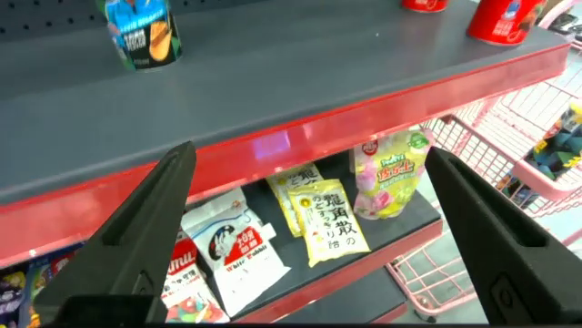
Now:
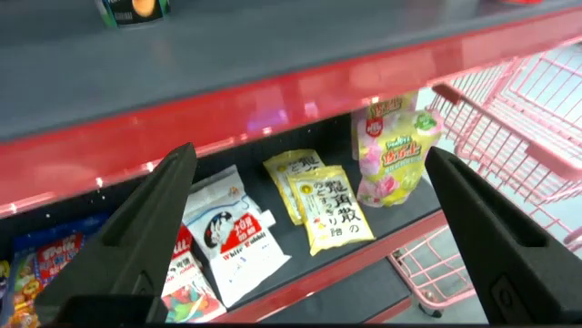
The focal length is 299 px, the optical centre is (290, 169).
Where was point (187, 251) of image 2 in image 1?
[193, 263]
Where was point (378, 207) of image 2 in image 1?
[374, 219]
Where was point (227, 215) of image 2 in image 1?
[230, 228]
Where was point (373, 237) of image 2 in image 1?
[368, 249]
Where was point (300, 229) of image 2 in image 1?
[300, 241]
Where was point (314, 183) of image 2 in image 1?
[312, 196]
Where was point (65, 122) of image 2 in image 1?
[98, 173]
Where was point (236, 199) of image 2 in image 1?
[239, 213]
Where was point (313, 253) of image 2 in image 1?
[311, 265]
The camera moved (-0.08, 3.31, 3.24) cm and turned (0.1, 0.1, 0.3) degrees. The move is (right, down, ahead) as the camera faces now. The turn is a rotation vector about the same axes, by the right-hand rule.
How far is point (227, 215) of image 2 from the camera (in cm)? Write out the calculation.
Match in image 1: (230, 228)
Lens distortion: small
Without the rotation = (230, 228) rotated by (-0.1, -0.1, -0.3) degrees = (230, 229)
Disparity in y = 229 - 215 = 14 px
Pixels from centre = 229 - 169 = 60 px
Depth = (focal length · move down - pixels from centre · move ahead) / disparity = (299 · 3.31 - 60 · 3.24) / 14 = (989.69 - 194.4) / 14 = 795.29 / 14 = 56.8 cm
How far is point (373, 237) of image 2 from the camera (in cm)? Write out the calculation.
Match in image 1: (368, 249)
Lens distortion: small
Without the rotation = (368, 249) rotated by (-0.1, -0.1, -0.3) degrees = (368, 249)
Disparity in y = 249 - 237 = 12 px
Pixels from centre = 249 - 169 = 80 px
Depth = (focal length · move down - pixels from centre · move ahead) / disparity = (299 · 3.31 - 80 · 3.24) / 12 = (989.69 - 259.2) / 12 = 730.49 / 12 = 60.9 cm
